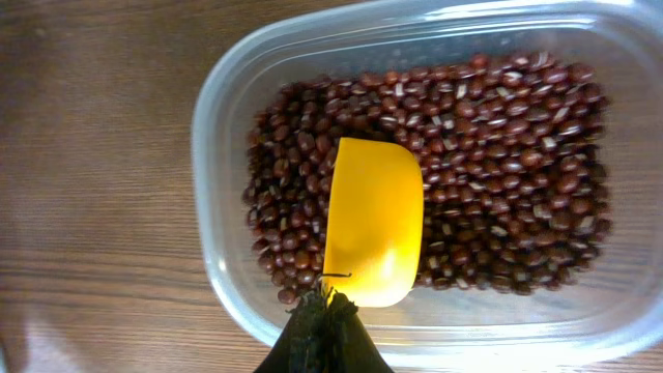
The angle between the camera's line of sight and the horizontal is 81°.
